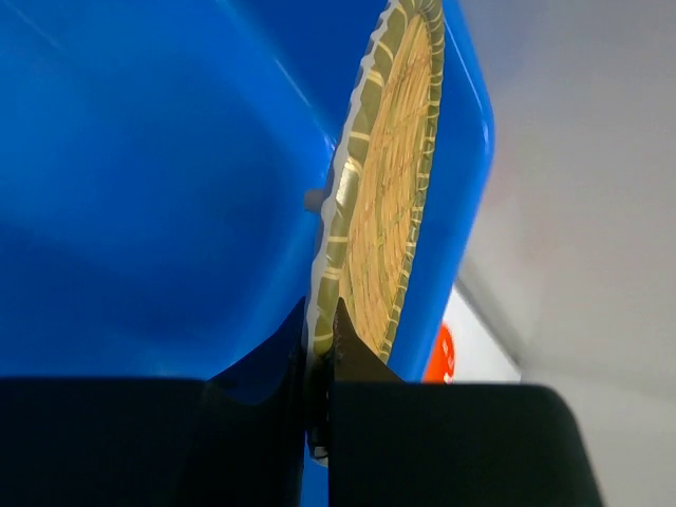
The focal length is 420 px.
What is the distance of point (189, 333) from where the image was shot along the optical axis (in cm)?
29.9

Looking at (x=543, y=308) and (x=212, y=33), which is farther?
(x=543, y=308)

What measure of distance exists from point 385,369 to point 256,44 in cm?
31.5

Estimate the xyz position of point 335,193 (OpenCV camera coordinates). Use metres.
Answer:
(-0.001, -0.015, 0.095)

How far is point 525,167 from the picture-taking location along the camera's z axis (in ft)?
1.305

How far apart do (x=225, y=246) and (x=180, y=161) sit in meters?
0.071

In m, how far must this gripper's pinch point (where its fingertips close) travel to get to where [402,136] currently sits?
0.083

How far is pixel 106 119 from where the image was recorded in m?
0.247

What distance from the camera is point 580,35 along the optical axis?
0.889 feet

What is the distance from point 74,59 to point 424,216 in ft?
0.818

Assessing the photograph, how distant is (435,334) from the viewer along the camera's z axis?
28.6 cm

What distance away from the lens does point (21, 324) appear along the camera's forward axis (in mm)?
223

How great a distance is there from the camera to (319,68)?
0.336 metres

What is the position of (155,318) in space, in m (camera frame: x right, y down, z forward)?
(-0.123, 0.041, 0.280)

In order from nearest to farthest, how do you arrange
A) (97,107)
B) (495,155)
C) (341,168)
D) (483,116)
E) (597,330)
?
(341,168) → (97,107) → (483,116) → (495,155) → (597,330)

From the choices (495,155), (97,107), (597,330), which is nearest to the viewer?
(97,107)

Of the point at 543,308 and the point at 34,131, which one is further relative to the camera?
the point at 543,308

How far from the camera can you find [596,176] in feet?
1.229

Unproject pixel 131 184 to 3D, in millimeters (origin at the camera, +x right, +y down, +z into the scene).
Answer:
(-131, -46, 262)

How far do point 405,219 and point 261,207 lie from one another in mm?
157

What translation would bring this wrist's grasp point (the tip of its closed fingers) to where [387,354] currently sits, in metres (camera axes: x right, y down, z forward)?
(0.033, 0.036, 0.075)

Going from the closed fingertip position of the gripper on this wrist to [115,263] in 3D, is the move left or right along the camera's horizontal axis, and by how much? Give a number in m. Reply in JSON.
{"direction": "left", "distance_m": 0.133}

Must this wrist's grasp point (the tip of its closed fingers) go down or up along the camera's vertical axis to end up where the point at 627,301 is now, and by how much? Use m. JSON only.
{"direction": "down", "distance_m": 0.042}

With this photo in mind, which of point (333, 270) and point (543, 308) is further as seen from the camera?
point (543, 308)

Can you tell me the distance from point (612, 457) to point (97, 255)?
37.96 inches

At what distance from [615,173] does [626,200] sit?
1.57 inches

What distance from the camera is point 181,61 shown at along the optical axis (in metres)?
0.280
